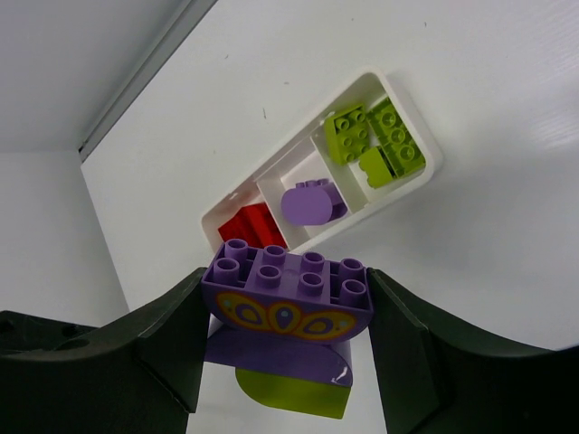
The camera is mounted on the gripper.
Prompt: The purple brick seen at <304, 297> — how wide is it in reality?
Response: 3.2cm

Prompt: Quick one: depth of the white tray seen at <300, 160>?
Response: 38.1cm

Prompt: Give an estimate of the overall length of the purple brick seen at <304, 297>.
Response: 6.1cm

